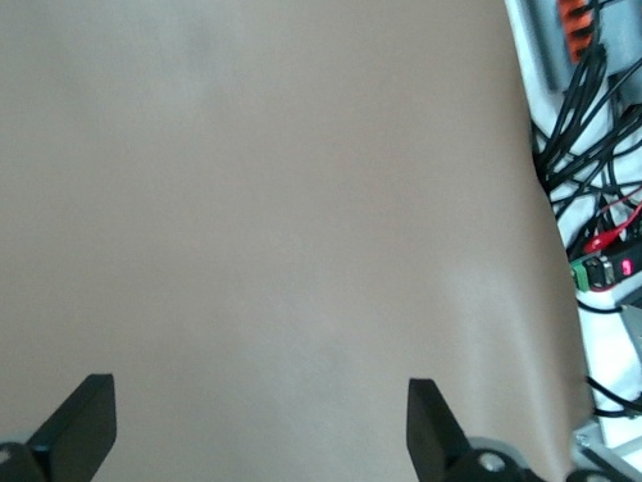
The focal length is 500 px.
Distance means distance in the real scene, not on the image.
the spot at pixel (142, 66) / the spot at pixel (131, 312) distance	19.9 centimeters
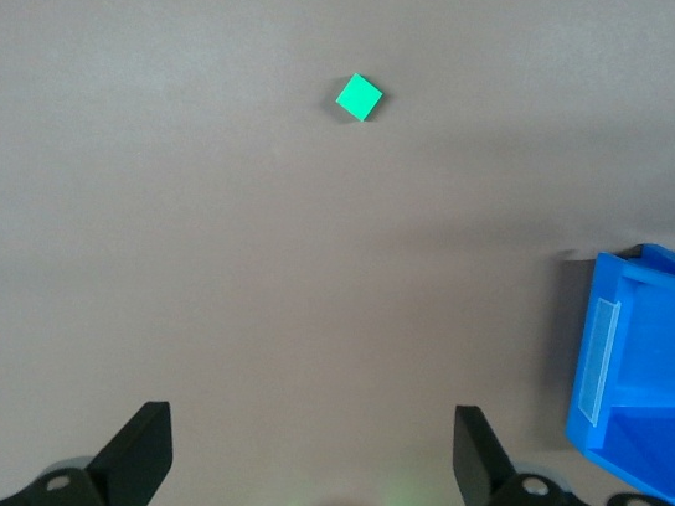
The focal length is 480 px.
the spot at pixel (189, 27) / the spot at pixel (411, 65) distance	23.3 centimeters
